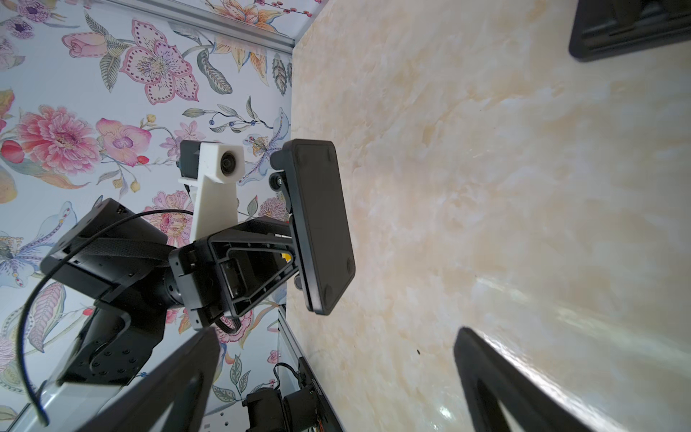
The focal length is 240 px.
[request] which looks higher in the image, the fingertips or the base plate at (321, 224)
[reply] the base plate at (321, 224)
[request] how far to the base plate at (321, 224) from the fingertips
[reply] 7.4cm
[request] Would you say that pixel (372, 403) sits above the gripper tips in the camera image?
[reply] no
